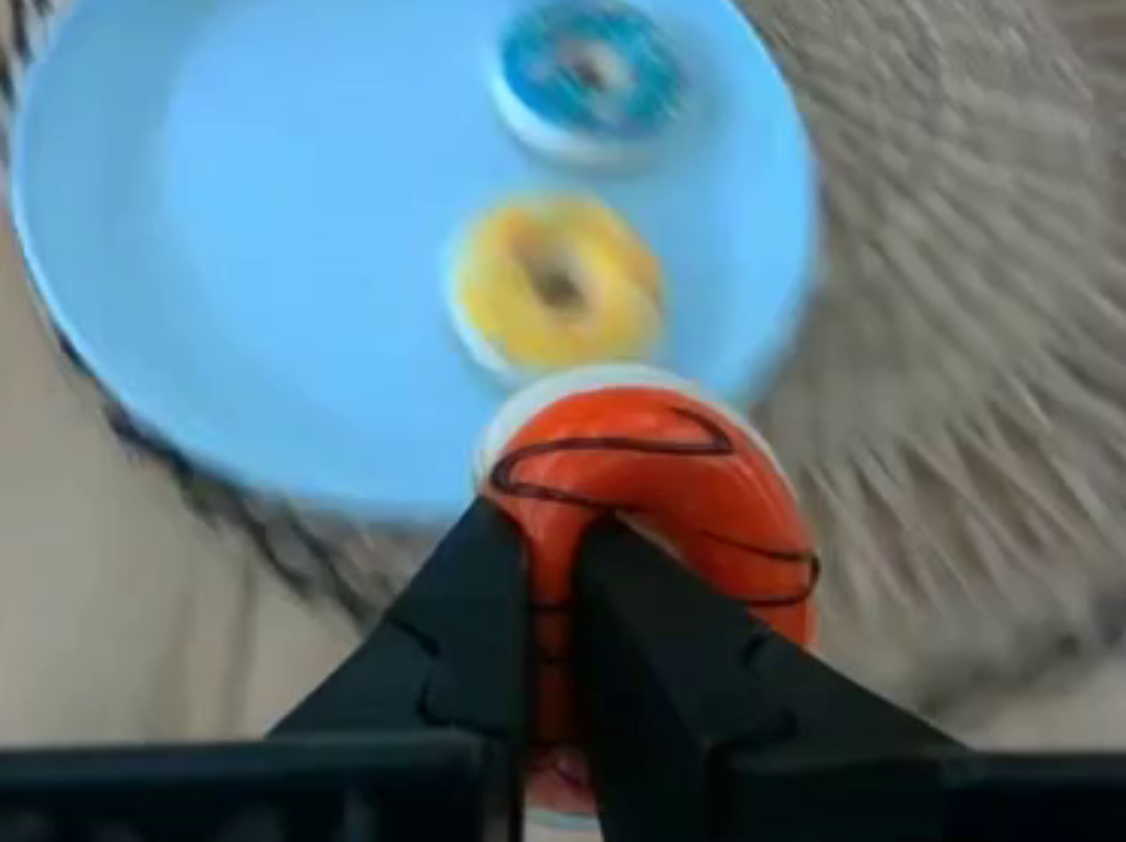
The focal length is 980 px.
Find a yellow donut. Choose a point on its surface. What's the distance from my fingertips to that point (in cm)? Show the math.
Where the fingertips would meet: pixel (557, 552), depth: about 11.0 cm
Yellow donut: pixel (556, 270), depth: about 22.3 cm
Ahead = object depth - fingertip depth = 22.3 - 11.0 = 11.3 cm
Right of the fingertips: about 1.0 cm
Down from the fingertips: about -4.4 cm
Total distance = sqrt(ahead^2 + right^2 + down^2) = sqrt(11.3^2 + 1.0^2 + (-4.4)^2) = 12.2 cm
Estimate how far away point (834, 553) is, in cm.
22.7
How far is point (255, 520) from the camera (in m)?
0.21
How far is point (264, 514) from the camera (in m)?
0.21
